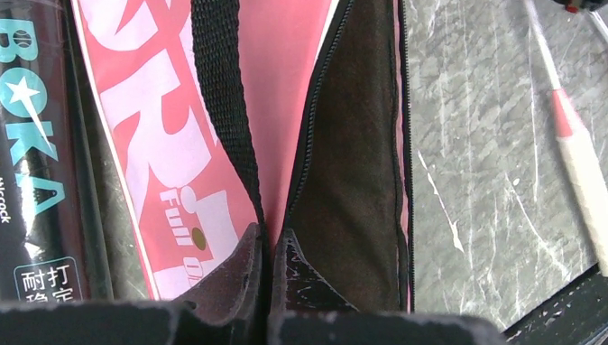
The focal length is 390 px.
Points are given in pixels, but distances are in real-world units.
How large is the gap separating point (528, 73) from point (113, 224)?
0.41 metres

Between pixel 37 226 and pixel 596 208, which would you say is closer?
pixel 37 226

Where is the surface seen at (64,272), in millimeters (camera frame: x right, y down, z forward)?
(-154, 64, 241)

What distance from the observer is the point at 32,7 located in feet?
0.75

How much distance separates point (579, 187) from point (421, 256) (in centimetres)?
19.6

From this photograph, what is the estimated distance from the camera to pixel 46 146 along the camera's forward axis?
0.770 ft

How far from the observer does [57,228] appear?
0.787 feet

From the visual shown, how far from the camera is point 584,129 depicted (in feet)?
1.35

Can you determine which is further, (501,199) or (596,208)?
(596,208)

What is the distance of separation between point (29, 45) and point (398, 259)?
258 mm

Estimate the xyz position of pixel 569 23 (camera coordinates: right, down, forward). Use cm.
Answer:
(26.8, -15.1, 40.5)

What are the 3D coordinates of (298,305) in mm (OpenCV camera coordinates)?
(-1, 26, 76)

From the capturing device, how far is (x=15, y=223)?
0.23 metres

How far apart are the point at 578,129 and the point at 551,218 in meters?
0.10

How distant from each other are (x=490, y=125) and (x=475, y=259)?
0.13 metres

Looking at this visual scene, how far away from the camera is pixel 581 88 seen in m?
0.41

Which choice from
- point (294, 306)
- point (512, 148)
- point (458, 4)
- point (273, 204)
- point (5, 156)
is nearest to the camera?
point (294, 306)

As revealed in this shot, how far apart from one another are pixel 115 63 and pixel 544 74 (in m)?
0.39

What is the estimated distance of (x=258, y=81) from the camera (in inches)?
5.37

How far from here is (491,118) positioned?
15.12 inches

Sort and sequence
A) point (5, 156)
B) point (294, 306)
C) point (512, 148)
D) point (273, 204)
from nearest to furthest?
1. point (294, 306)
2. point (273, 204)
3. point (5, 156)
4. point (512, 148)

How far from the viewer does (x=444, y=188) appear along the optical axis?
1.223 ft
